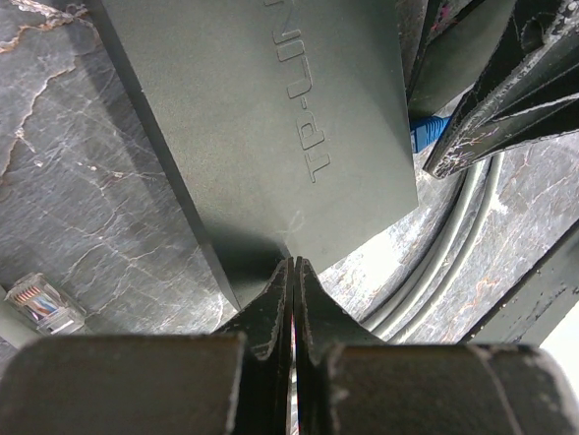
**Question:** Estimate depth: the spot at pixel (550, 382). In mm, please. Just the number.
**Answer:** 31

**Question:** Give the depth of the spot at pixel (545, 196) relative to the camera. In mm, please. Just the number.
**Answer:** 317

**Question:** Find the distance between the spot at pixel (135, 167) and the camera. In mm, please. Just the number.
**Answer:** 136

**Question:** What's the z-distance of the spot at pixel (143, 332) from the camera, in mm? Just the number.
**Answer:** 156

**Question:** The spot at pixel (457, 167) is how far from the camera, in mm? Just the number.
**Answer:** 174

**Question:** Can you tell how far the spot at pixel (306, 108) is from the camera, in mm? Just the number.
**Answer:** 137

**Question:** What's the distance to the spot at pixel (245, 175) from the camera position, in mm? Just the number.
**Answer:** 133

